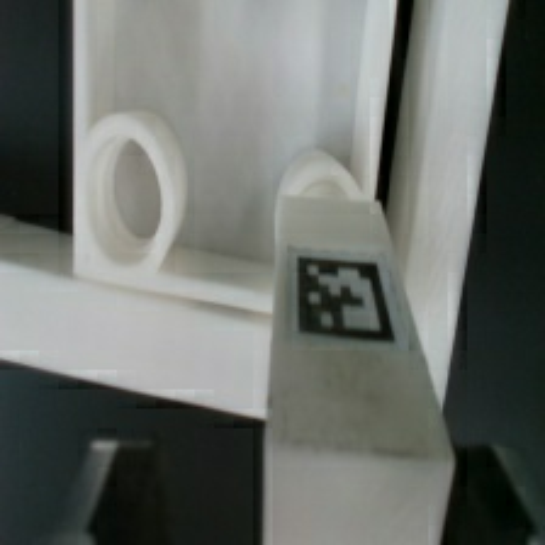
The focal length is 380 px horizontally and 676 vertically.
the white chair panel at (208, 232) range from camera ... 16.1 centimeters
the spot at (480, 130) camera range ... 13.0 centimeters
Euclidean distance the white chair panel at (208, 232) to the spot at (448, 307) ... 9.5 centimeters
